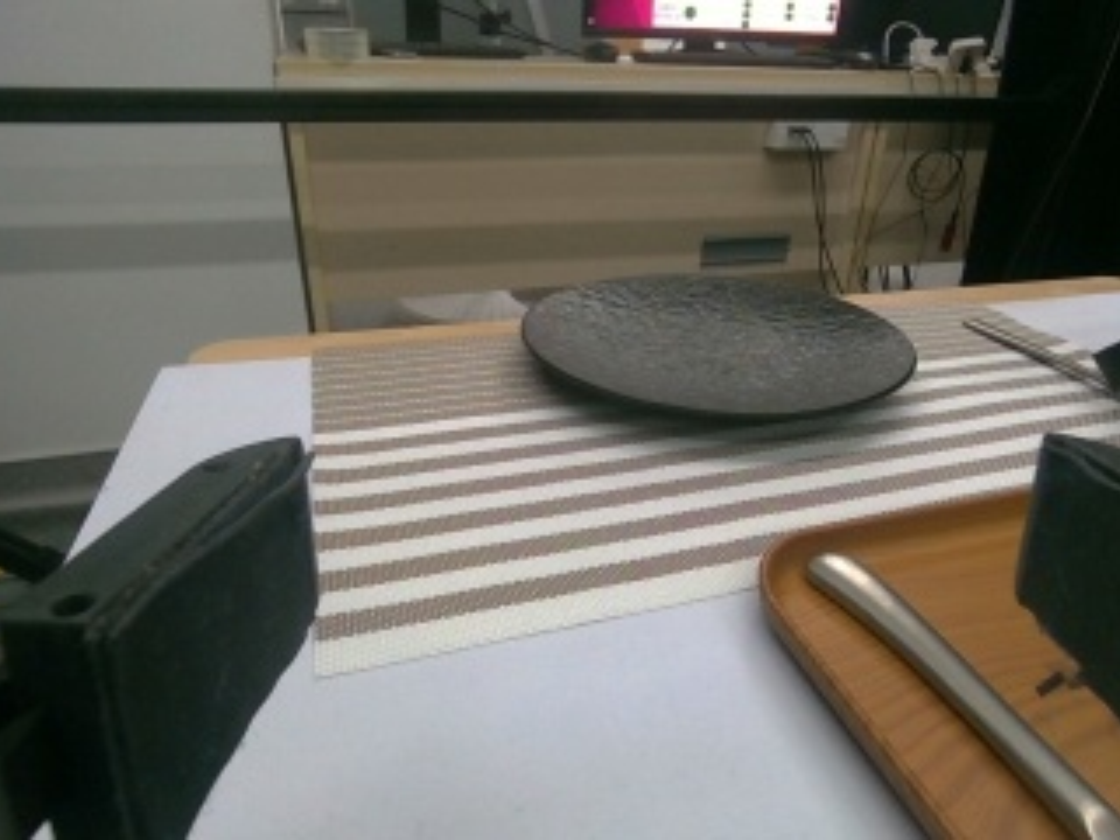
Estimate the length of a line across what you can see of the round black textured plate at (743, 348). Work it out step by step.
Actual size ≈ 19.8 cm
Opposite edges: (530, 348), (911, 348)
Size in the image = 911 - 530 = 381 px
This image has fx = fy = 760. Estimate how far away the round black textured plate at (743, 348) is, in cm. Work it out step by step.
Depth = focal length × actual size / size in the image = 760 × 19.8 / 381 = 39.5 cm
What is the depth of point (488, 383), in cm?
39.4
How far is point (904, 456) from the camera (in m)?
0.33
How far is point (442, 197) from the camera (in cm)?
140.5
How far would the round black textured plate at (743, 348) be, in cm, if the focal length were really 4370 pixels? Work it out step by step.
Depth = focal length × actual size / size in the image = 4370 × 19.8 / 381 = 227.1 cm
